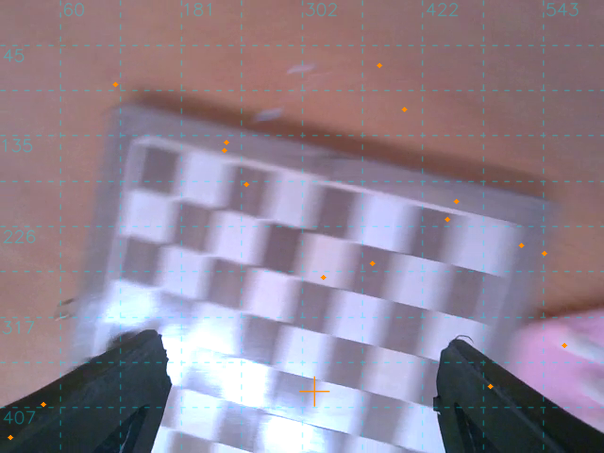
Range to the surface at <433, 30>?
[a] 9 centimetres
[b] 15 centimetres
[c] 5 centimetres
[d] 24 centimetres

d

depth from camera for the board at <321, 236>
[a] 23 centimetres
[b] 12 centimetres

a

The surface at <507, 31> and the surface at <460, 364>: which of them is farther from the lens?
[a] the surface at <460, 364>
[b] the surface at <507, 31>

b

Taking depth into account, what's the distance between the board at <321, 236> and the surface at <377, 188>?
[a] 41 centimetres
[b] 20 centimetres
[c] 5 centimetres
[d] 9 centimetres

c

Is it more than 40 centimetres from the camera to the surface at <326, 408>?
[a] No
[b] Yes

a

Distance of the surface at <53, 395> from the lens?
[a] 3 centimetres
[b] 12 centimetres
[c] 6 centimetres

c

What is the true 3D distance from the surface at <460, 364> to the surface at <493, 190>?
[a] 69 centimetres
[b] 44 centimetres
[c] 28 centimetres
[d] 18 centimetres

d

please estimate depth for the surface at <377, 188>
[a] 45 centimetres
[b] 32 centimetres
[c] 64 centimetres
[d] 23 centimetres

d

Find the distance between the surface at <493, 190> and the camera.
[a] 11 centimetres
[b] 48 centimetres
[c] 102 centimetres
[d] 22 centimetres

d

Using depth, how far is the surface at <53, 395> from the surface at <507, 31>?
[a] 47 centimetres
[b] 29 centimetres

b

